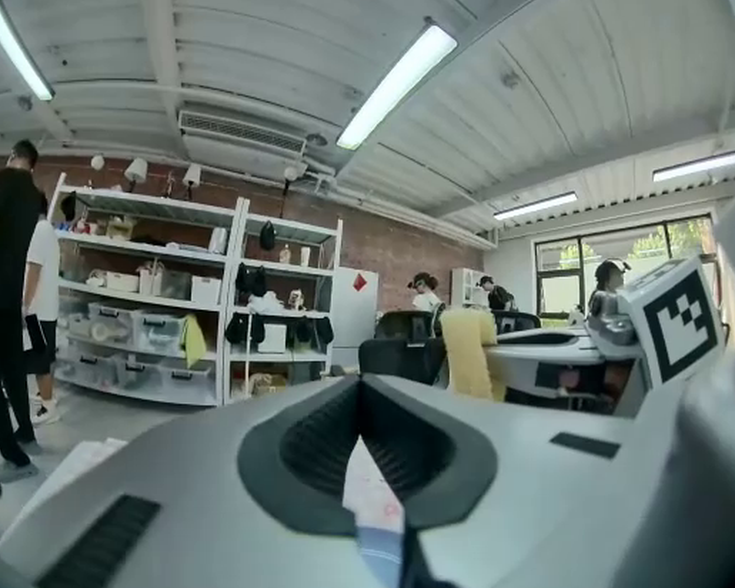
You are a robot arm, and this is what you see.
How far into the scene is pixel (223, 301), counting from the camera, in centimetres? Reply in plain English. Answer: Approximately 159 cm.
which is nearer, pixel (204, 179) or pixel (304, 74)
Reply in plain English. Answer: Pretty sure it's pixel (304, 74).
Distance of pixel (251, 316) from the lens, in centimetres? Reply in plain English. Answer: Maybe 168 cm.
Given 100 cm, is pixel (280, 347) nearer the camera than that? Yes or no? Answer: No
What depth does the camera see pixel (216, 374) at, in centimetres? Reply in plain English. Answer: Roughly 157 cm from the viewpoint.
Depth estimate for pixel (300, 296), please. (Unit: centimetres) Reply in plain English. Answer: That's 200 cm.
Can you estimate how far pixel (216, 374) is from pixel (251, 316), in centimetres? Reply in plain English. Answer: Straight line: 61 cm.
